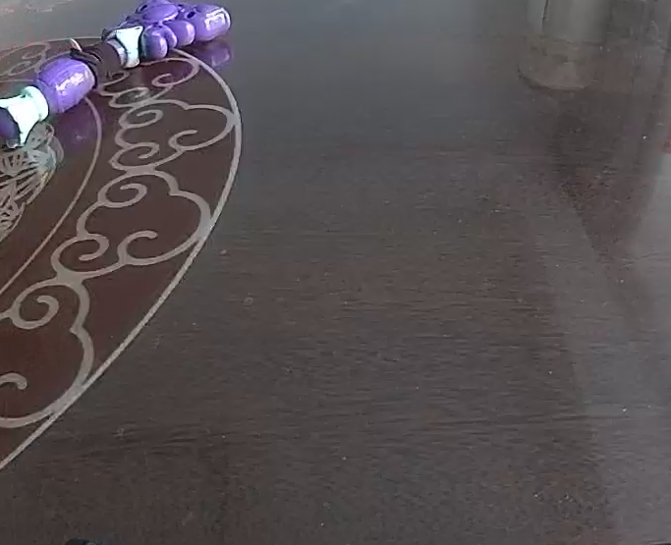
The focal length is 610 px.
Estimate how far from the lens the bench seen at x=454, y=287 is. (Unit: cm) 15.3
Say the depth of the spot at x=519, y=243. (Unit: cm) 16.4
Could you estimate how far the spot at x=655, y=448 is from the camera (cm)? 11.7
What is the depth value of the spot at x=406, y=173 (cm)? 18.9
Looking at this photo, what's the depth of the spot at x=311, y=8 (cm)? 30.3
Work out how far the spot at x=519, y=478 is from the camera's viewpoint. (Unit: cm) 11.4
What depth would a depth sensor at the camera report for the spot at x=512, y=501 (cm)? 11.0
Quick one: depth of the spot at x=665, y=484 (cm)? 11.0
